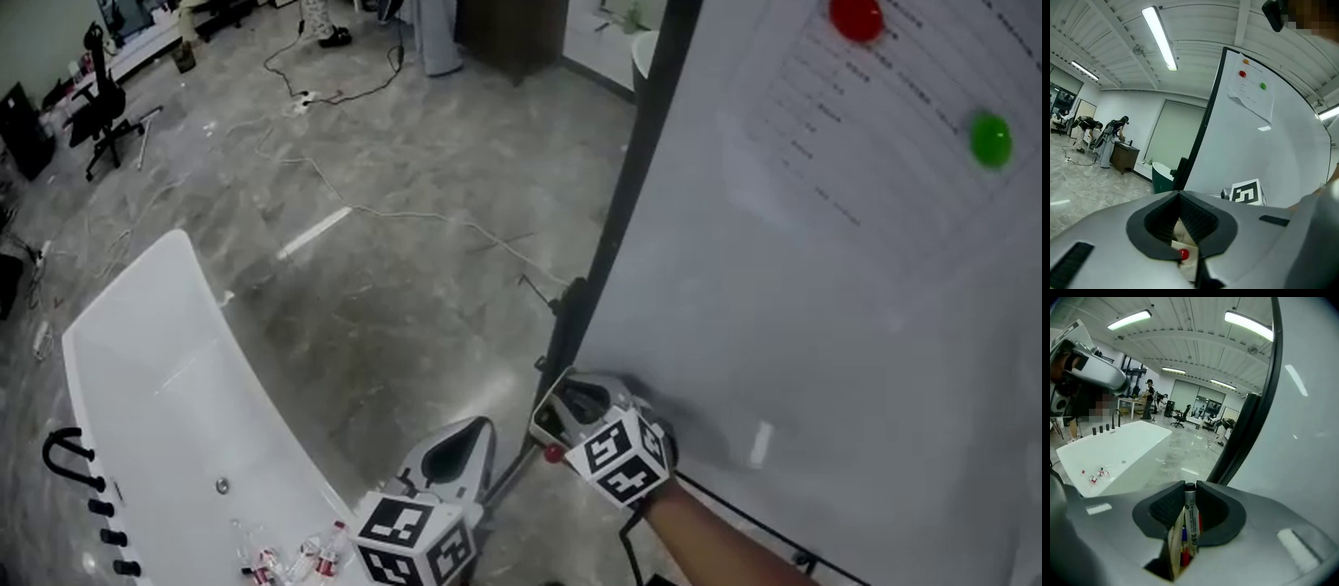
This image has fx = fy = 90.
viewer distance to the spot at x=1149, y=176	2.33 metres
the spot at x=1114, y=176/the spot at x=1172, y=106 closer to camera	the spot at x=1114, y=176
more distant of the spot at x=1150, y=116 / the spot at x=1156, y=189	the spot at x=1150, y=116
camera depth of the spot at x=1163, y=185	1.53 metres
